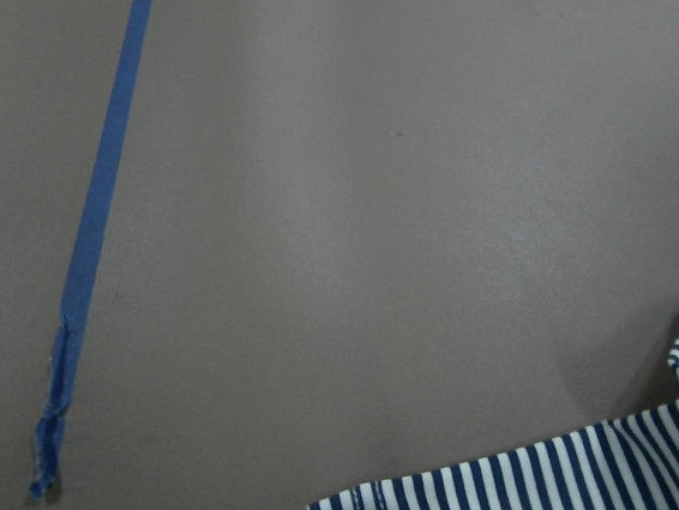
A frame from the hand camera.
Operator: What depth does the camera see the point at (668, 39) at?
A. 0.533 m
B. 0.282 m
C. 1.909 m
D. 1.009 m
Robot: B. 0.282 m
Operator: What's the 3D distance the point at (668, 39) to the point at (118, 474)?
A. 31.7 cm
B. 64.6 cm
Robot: A. 31.7 cm
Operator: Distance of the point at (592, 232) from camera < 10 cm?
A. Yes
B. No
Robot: B. No
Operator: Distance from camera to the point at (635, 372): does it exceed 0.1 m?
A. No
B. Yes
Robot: B. Yes
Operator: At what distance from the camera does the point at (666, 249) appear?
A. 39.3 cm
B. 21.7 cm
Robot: B. 21.7 cm
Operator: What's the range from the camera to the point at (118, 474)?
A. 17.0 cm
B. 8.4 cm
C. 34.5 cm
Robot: A. 17.0 cm
